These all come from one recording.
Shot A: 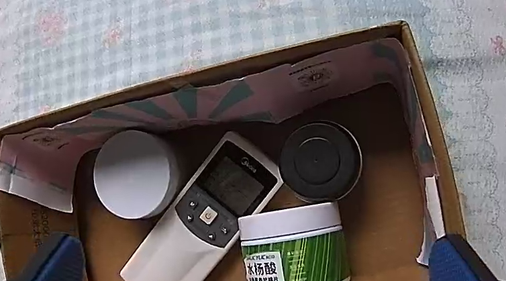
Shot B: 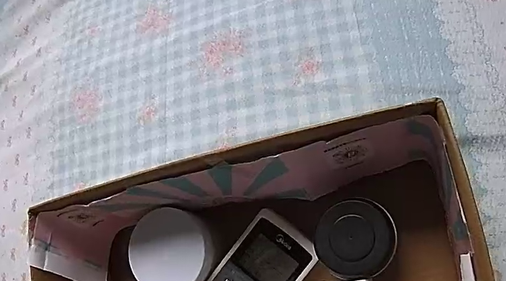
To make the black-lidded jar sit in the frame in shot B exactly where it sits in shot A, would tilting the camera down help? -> Yes.
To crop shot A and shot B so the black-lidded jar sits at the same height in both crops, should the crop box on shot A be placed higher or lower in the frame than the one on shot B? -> Higher.
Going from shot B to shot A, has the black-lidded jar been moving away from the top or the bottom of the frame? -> The bottom.
